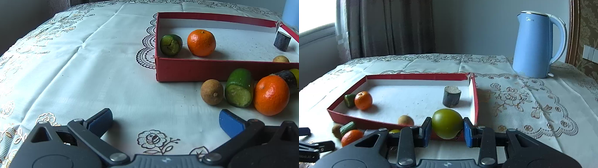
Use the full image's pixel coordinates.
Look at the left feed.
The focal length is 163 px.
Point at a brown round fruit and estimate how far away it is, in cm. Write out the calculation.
Position in the image: (212, 92)
Edge pixels: (212, 79), (212, 105)
Size in the image = 105 - 79 = 26 px
Actual size: about 2.7 cm
Depth = focal length * actual size / size in the image = 163 * 2.7 / 26 = 16.9 cm
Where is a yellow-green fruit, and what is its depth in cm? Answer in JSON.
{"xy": [298, 75], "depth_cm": 16.4}
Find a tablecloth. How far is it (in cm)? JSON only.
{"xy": [83, 64], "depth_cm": 22.4}
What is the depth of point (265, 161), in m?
0.050
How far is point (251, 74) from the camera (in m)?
0.167
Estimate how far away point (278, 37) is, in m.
0.274
